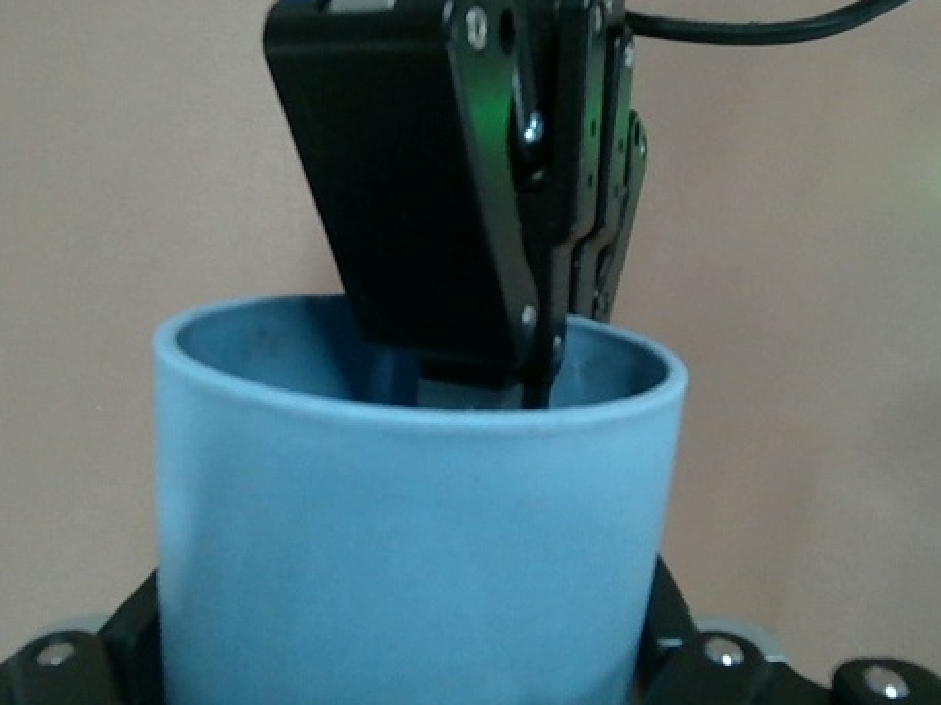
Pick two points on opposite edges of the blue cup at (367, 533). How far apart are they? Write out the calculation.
True size ≈ 6.5 cm
Edges: (161, 533), (660, 533)
Apparent size = 660 - 161 = 499 px
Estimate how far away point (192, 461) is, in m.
0.094
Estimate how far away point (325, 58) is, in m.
0.104
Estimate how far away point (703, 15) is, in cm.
64.0
